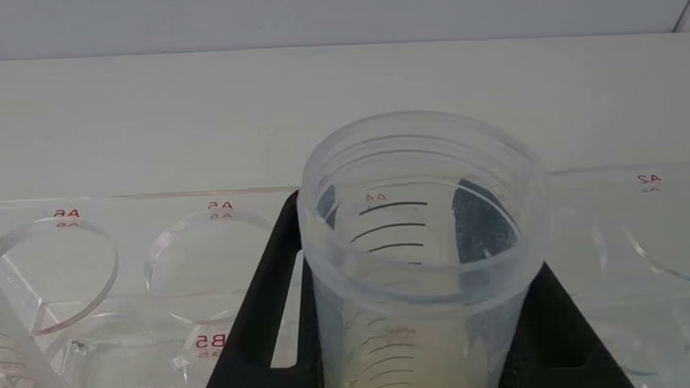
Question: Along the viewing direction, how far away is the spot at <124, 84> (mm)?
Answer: In this image, the depth of the spot at <124, 84> is roughly 291 millimeters.

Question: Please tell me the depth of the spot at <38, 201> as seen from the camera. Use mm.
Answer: The picture puts the spot at <38, 201> at a depth of 240 millimeters.

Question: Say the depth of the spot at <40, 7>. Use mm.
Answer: The spot at <40, 7> lies at roughly 280 millimeters from the camera.

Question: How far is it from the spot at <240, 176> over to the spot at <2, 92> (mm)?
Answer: The spot at <240, 176> and the spot at <2, 92> are 149 millimeters apart.

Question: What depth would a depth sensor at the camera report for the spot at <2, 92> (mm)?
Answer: The spot at <2, 92> appears at a camera distance of 289 millimeters.

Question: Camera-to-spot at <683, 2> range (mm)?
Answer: Relative to the camera, the spot at <683, 2> sits at a depth of 305 millimeters.

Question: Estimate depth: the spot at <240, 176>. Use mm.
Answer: The spot at <240, 176> has a depth from the camera of 247 millimeters.

